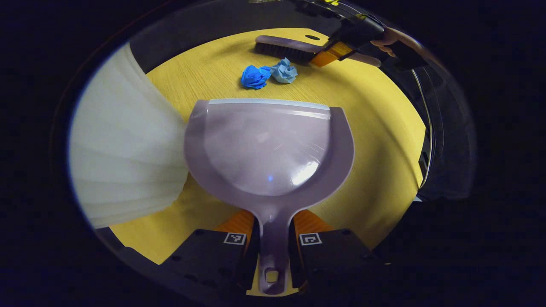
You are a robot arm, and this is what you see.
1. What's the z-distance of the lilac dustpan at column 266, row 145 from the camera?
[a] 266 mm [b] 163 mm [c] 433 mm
[b] 163 mm
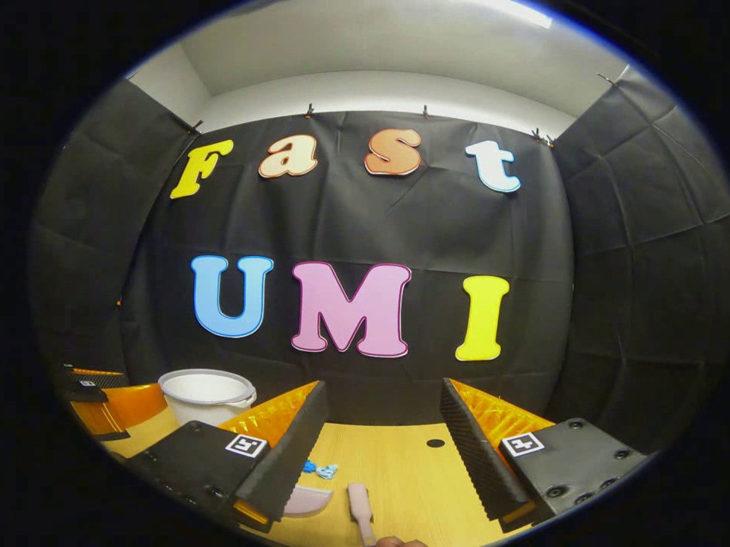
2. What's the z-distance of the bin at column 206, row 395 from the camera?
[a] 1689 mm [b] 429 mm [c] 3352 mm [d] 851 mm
[b] 429 mm
